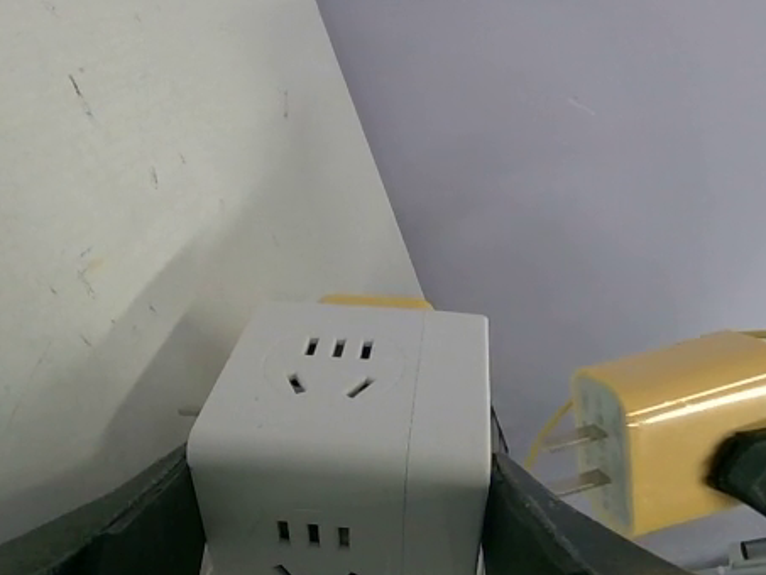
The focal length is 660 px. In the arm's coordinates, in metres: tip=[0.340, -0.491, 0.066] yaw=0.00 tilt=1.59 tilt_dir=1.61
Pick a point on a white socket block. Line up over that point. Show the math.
White socket block: at (339, 445)
Spot straight below the gripper: (165, 505)
Error right in the image ≈ -0.021 m, after correcting for the viewing angle (in raw pixels, the point is right of the landing spot)
Error up in the image ≈ -0.013 m, after correcting for the viewing angle (in raw pixels, the point is above the landing spot)
Image right, in the arm's axes = (cos(yaw), sin(yaw)) = (cos(0.00), sin(0.00)) = (1.000, 0.000)
Image up, in the arm's axes = (-sin(yaw), cos(yaw)) = (0.000, 1.000)
Move = error right * image right + error up * image up = -0.021 * (1.000, 0.000) + (-0.013) * (0.000, 1.000) = (-0.021, -0.013) m
New position = tip + move = (0.340, -0.491) + (-0.021, -0.013) = (0.319, -0.504) m
Length of the move = sqrt((-0.021)^2 + (-0.013)^2) = 0.025 m
Lined up to begin with (within 0.02 m)? 0.025 >= 0.02, so no
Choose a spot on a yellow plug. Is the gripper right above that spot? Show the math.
Yellow plug: at (655, 413)
Spot straight below the gripper: (165, 505)
Error right in the image ≈ 0.022 m
Error up in the image ≈ 0.009 m
Image right, in the arm's axes = (cos(yaw), sin(yaw)) = (cos(0.00), sin(0.00)) = (1.000, 0.000)
Image up, in the arm's axes = (-sin(yaw), cos(yaw)) = (0.000, 1.000)
Move = error right * image right + error up * image up = 0.022 * (1.000, 0.000) + 0.009 * (0.000, 1.000) = (0.022, 0.009) m
New position = tip + move = (0.340, -0.491) + (0.022, 0.009) = (0.362, -0.482) m
Length of the move = sqrt(0.022^2 + 0.009^2) = 0.024 m
Lined up (within 0.02 m)? 0.024 >= 0.02, so no
